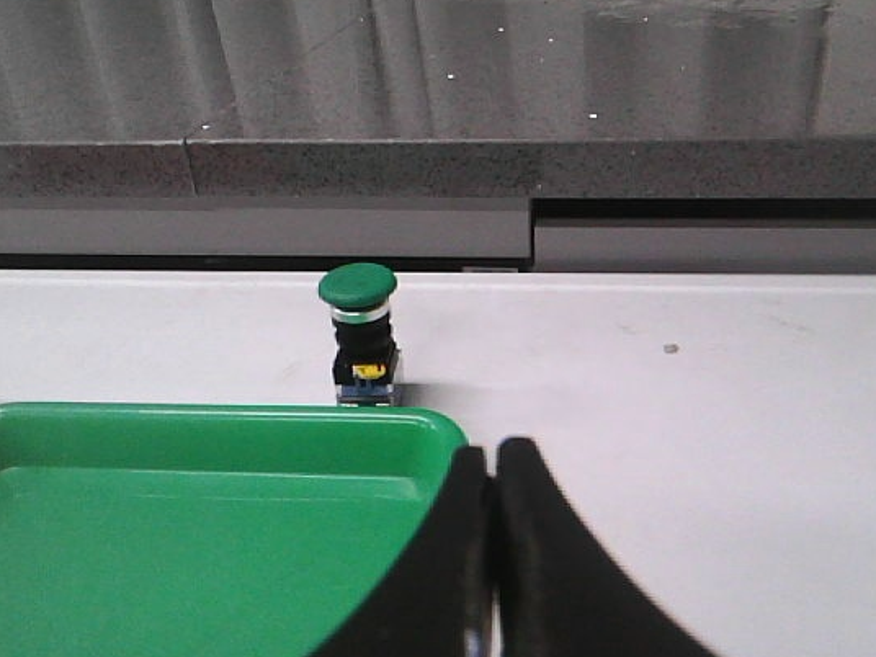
**Gripper aimed at the green cap @ <355, 286>, within 5 cm? Return a boolean.**
False

**Find the depth of the green cap @ <355, 286>.**
38.9 cm

